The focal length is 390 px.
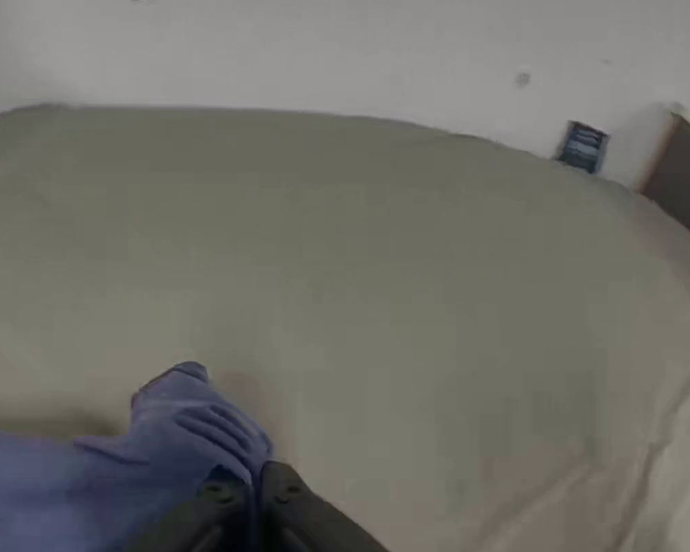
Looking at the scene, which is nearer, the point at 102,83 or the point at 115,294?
the point at 115,294

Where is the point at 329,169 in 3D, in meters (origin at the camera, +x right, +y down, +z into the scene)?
(-0.022, -0.181, 0.643)

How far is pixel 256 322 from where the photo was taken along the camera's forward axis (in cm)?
36.7

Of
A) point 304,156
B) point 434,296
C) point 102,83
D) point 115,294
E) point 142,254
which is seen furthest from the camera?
point 102,83

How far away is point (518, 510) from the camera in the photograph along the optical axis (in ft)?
0.929

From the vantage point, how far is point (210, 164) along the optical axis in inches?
23.02

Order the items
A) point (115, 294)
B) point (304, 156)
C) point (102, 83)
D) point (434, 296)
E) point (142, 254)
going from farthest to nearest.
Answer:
1. point (102, 83)
2. point (304, 156)
3. point (434, 296)
4. point (142, 254)
5. point (115, 294)

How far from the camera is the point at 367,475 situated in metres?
0.282

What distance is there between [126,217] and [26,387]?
264mm

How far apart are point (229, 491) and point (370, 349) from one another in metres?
0.294

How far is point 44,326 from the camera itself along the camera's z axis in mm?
299

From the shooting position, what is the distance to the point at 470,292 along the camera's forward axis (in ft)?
1.563

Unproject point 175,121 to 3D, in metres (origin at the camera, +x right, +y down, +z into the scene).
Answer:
(-0.336, -0.330, 0.715)

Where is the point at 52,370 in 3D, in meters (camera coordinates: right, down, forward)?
(-0.258, 0.084, 0.271)

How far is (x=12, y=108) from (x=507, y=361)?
4.193 feet

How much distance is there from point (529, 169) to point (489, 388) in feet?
2.356

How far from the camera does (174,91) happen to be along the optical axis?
84.4 centimetres

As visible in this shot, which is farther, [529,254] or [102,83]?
[102,83]

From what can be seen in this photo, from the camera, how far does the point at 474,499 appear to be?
284 mm

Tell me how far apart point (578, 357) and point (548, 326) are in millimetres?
57

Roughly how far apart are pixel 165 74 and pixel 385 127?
55.0 cm

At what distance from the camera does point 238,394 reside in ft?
1.006
